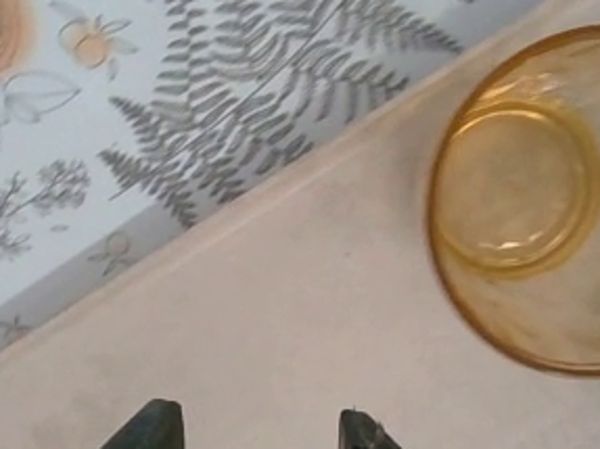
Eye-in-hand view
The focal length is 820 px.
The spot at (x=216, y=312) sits 0.288 m from the camera.
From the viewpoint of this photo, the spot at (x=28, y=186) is 0.287 m away.
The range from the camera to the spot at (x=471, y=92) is 0.270 m.
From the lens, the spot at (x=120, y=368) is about 0.290 m away.
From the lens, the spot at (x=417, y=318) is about 0.292 m away.
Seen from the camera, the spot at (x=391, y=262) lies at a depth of 0.290 m.
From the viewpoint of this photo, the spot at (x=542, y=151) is 0.286 m away.
